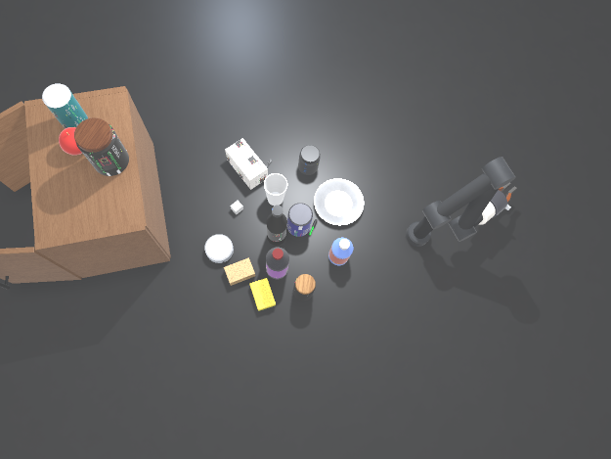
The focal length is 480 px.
the can @ column 219, row 249 further than 3 metres from cam
No.

In this picture, how far from the camera is the point at column 39, row 68 (m)? Tell me briefly.
It's roughly 1.64 metres from the lens.

What's the z-distance of the point at column 354, row 170 from the camera (m)? Tell me briefly.
Its depth is about 1.60 metres.

Say how far the bottle @ column 277, row 226 is from the box @ column 240, row 271. I need it in m. Tell me briefly.
Around 0.19 metres.

In the actual world, the can @ column 219, row 249 is how far from the point at column 208, row 12 (m)? Tell me briefly.
That's roughly 0.91 metres.

The point at column 147, row 158 and the point at column 560, row 267: distance (m)? Tell me briefly.
~1.33 metres

